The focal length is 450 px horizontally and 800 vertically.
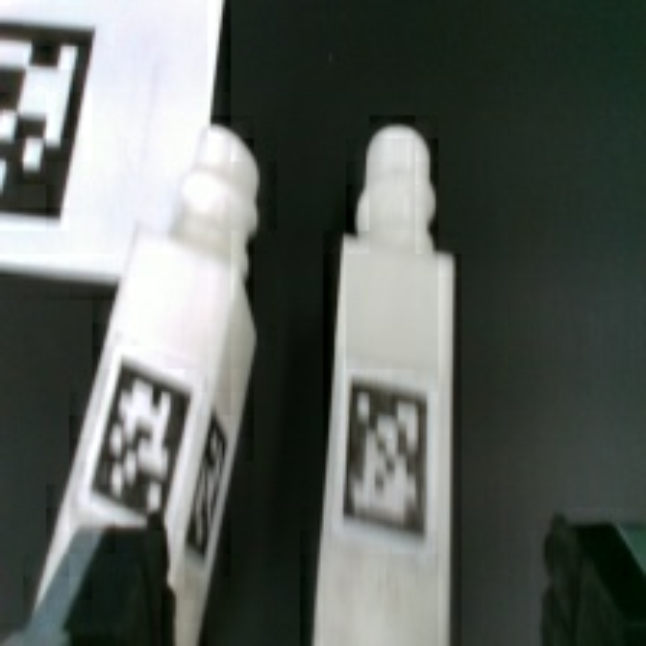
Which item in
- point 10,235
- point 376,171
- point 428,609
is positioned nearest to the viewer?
point 428,609

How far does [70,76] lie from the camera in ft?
0.57

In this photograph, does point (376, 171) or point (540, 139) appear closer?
point (376, 171)

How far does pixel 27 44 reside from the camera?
0.18 meters

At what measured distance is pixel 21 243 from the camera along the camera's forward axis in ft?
0.52

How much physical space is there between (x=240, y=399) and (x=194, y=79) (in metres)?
0.08

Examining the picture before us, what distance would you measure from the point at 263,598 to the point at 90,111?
0.12m

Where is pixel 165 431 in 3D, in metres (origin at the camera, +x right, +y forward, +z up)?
(-0.041, 0.115, -0.016)

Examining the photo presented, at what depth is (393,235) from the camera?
130mm

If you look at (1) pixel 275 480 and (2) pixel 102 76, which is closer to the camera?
(1) pixel 275 480

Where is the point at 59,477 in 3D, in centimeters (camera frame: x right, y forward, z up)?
(-8.4, 14.3, -2.8)

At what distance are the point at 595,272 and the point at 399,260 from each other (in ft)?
0.26

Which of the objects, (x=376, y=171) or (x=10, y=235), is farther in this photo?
(x=10, y=235)

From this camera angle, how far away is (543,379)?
148mm

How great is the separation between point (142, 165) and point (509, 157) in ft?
0.44

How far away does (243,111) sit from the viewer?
0.17 meters

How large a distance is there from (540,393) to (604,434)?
0.02 meters

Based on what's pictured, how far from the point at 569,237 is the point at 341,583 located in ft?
0.36

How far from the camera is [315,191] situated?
0.16 metres

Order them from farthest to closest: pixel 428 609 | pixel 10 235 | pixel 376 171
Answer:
pixel 10 235 → pixel 376 171 → pixel 428 609

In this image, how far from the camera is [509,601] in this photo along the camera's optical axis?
13.3 centimetres

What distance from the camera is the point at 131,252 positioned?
0.12 metres

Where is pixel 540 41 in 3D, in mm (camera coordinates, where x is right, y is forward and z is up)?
(82, 176, 60)
